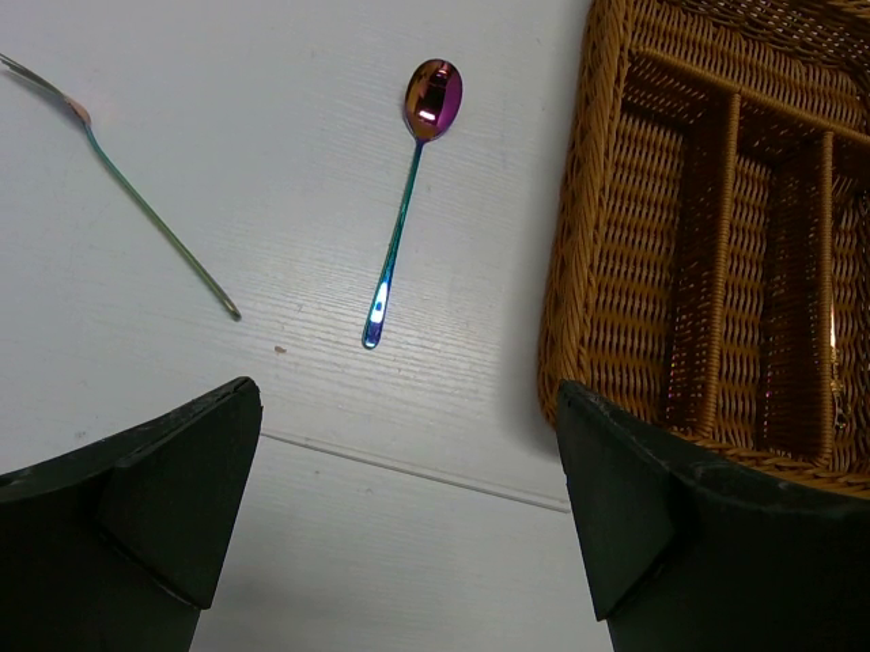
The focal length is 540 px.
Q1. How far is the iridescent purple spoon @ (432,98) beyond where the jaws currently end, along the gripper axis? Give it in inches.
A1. Close to 11.1 in.

